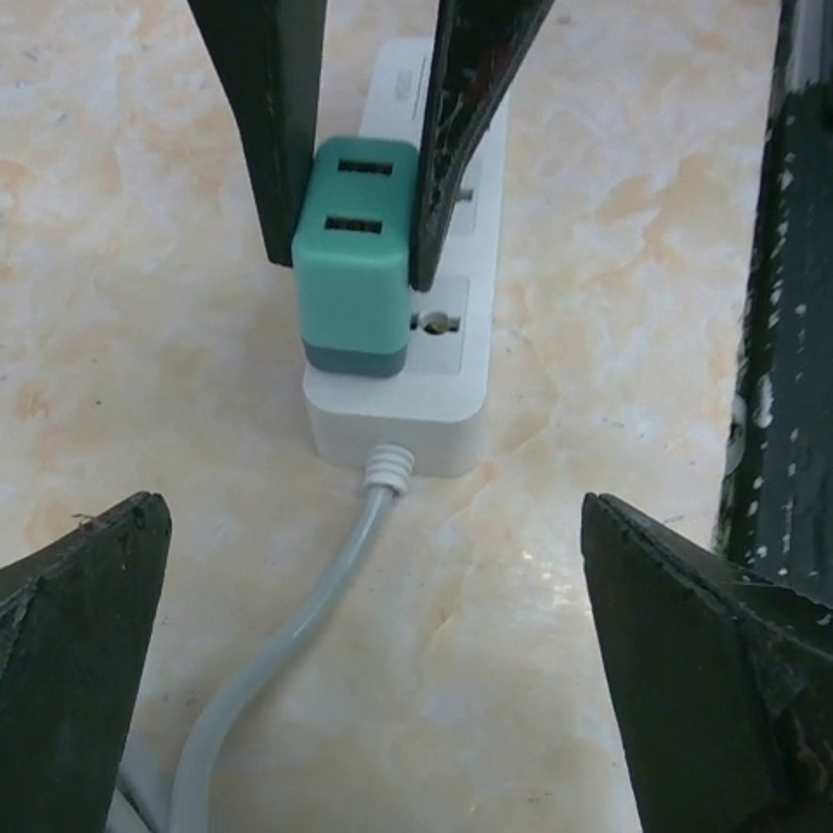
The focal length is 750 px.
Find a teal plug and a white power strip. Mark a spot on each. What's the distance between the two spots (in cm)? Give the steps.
Teal plug: pixel (351, 242), depth ~ 16.1 cm
White power strip: pixel (417, 408), depth ~ 19.3 cm
Offset across the image ~ 3.9 cm
Depth offset = 19.3 - 16.1 = 3.2 cm
Straight-line distance = sqrt(offset across the image**2 + depth offset**2) = sqrt(3.9**2 + 3.2**2) = 5.0 cm
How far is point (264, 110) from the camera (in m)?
0.139
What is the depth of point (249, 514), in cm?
21.4
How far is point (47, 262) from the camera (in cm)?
26.9
